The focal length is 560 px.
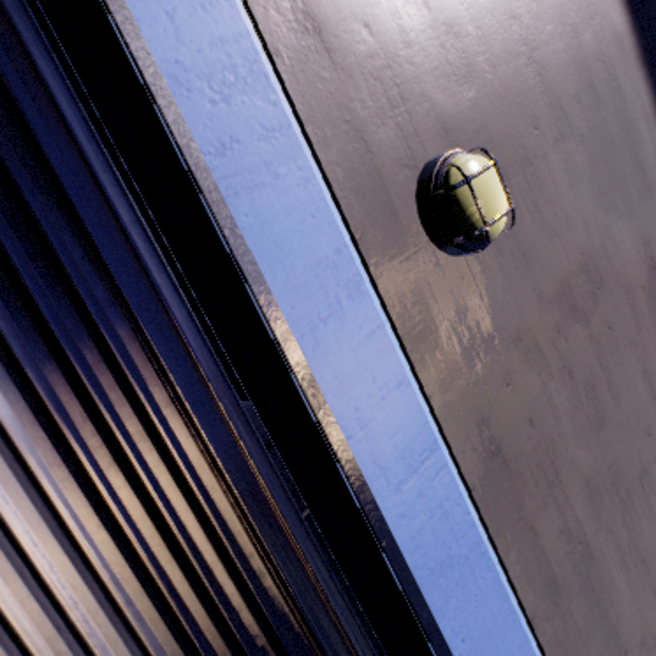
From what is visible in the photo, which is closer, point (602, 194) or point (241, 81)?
point (241, 81)

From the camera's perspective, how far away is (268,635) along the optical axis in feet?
7.53

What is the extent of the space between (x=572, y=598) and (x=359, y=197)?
91.3 inches

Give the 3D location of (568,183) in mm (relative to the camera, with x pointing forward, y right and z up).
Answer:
(3213, 1367, 831)

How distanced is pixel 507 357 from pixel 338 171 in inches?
49.7

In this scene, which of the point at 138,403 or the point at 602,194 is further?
the point at 602,194

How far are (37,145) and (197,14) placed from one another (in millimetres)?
707

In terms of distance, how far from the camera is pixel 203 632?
6.99ft

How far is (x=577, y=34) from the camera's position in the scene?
3.38 meters

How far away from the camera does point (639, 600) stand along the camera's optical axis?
336 centimetres

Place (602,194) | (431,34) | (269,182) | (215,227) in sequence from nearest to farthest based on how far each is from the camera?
(215,227)
(269,182)
(431,34)
(602,194)

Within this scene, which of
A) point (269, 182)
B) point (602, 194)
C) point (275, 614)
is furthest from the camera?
point (602, 194)

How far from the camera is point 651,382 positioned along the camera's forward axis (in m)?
3.63

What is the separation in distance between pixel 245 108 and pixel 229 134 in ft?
0.42

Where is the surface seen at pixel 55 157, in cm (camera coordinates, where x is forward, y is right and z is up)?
(190, -95, 60)

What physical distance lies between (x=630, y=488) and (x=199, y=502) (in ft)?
8.48

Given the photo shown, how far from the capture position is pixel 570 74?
3304mm

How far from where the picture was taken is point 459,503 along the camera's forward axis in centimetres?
251

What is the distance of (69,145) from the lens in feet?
6.40

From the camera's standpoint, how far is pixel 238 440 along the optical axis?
2304 millimetres

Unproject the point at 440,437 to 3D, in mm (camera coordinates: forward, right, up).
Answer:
(2485, 485, -467)

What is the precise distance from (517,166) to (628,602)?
2514 millimetres

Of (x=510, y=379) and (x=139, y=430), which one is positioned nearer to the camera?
(x=139, y=430)
